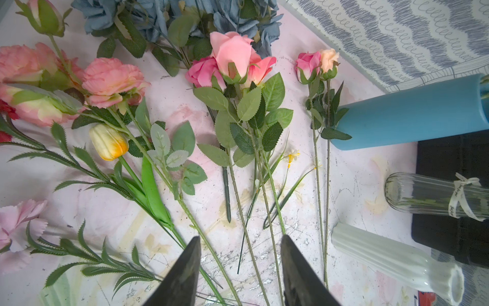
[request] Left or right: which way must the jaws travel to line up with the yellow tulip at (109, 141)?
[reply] left
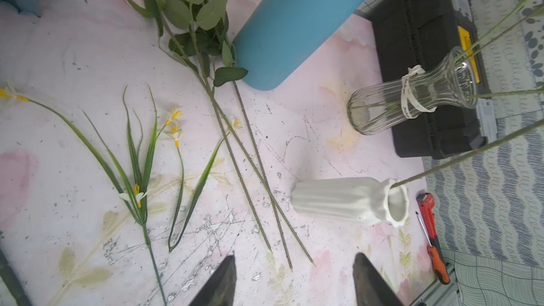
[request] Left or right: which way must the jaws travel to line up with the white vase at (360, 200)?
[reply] right
